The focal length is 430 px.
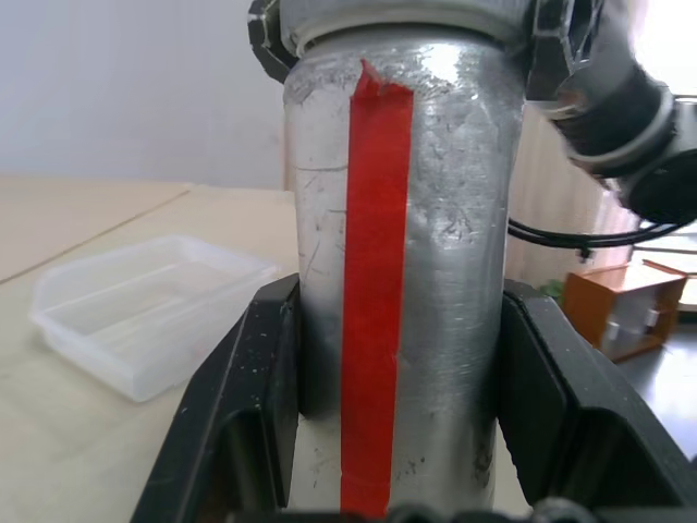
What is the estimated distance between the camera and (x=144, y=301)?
266mm

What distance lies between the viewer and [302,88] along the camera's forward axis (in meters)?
0.073

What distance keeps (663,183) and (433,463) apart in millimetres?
261

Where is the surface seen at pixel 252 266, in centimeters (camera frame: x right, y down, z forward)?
(-6.8, 0.1, 30.5)

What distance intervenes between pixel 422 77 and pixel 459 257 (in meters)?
0.028

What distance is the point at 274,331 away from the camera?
7.3cm

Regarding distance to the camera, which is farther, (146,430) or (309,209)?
(146,430)

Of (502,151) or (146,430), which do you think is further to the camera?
(146,430)

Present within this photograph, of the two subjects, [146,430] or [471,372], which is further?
[146,430]

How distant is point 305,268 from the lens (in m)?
0.080

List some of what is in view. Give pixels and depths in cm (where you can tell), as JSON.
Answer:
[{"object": "clear plastic box", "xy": [82, 328]}, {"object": "orange cabinet", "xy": [627, 317]}, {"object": "jar", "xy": [398, 272], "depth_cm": 6.9}]

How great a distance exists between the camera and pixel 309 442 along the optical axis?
86 mm

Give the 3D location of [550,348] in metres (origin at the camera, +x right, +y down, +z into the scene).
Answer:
(0.032, 0.013, 0.067)

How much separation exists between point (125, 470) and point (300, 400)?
0.341ft

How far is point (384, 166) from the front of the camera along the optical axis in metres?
0.066

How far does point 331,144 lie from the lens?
0.069m

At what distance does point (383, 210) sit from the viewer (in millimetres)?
68

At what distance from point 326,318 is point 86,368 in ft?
0.575
